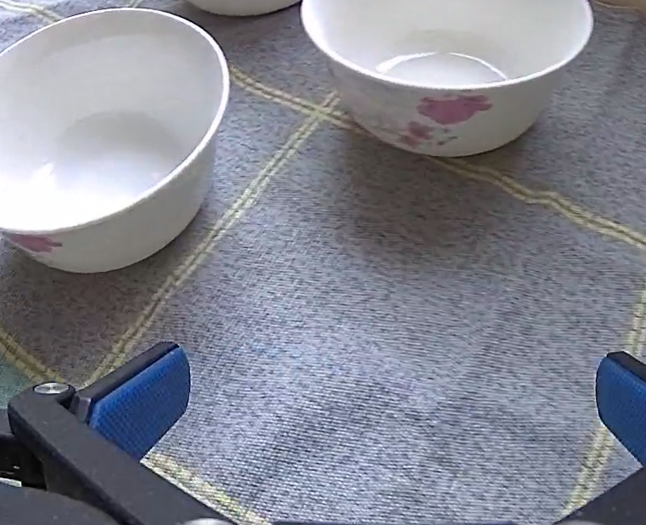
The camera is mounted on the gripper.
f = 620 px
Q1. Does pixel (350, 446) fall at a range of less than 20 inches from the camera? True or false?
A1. True

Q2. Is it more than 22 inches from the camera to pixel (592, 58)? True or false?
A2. False

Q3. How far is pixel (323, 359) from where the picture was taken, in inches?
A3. Around 8.0 inches

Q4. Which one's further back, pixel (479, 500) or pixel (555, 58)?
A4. Pixel (555, 58)

